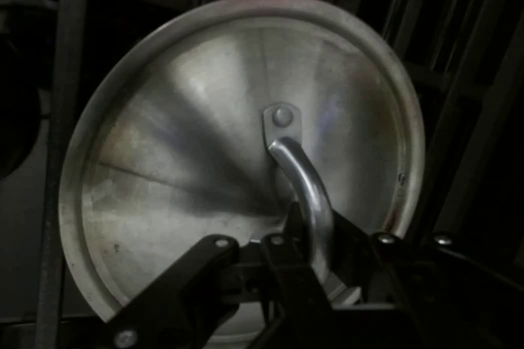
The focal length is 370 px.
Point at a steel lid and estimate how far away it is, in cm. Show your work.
Location: (172, 180)
Opposite edges: (60, 189), (413, 88)
Size in the image = sqrt((413 - 60)**2 + (189 - 88)**2) = 367 px
True size ~ 17.1 cm
Depth = focal length * true size / size in the image = 370 * 17.1 / 367 = 17.2 cm
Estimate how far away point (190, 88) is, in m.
0.155
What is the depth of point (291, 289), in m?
0.094
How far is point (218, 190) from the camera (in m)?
0.166
